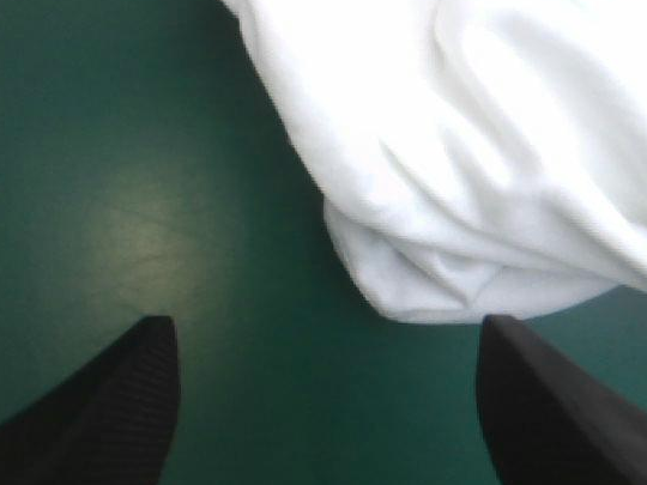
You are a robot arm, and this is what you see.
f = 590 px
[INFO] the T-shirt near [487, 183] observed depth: 13.0 cm
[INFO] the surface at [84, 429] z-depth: 8.0 cm
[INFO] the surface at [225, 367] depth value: 18.8 cm
